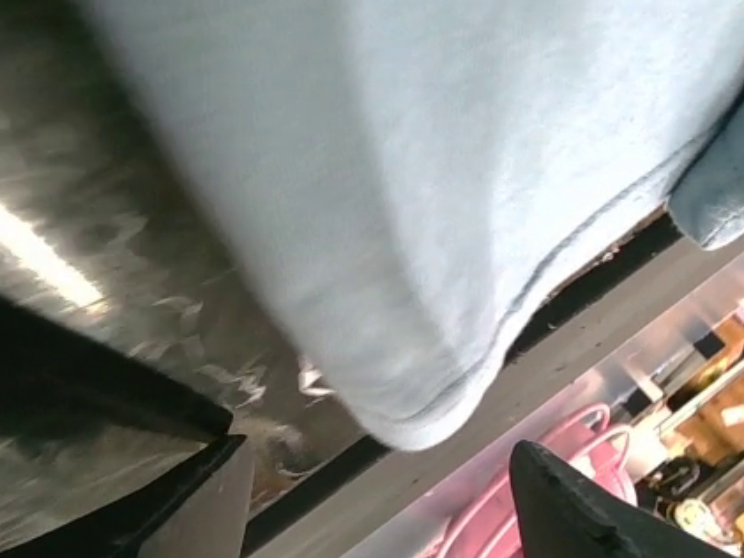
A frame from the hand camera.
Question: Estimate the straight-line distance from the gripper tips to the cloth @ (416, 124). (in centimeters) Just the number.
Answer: 7.7

